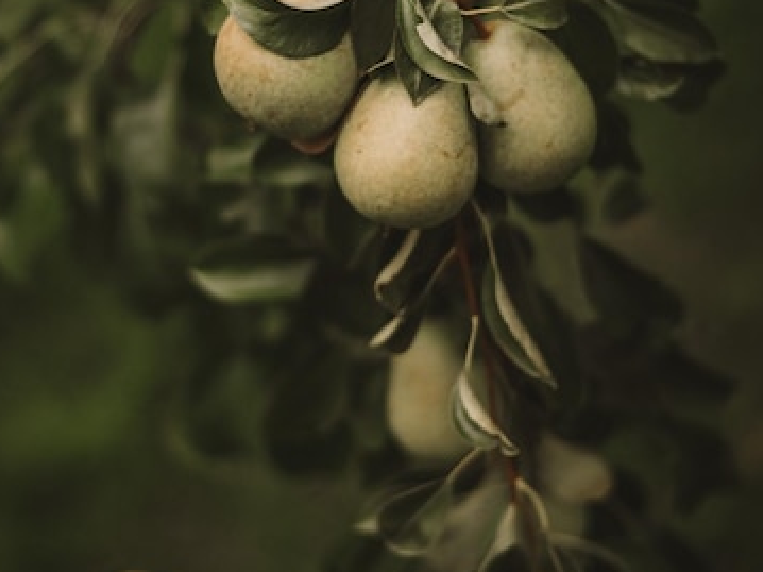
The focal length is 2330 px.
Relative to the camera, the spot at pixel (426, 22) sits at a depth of 93.5 centimeters.
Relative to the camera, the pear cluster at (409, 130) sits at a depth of 95.1 centimeters.
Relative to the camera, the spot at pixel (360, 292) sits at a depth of 115.6 centimeters.
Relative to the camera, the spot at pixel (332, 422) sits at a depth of 121.9 centimeters.
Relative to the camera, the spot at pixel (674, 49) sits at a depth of 105.6 centimeters.
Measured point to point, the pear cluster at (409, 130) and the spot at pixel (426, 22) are 4.7 centimeters apart.
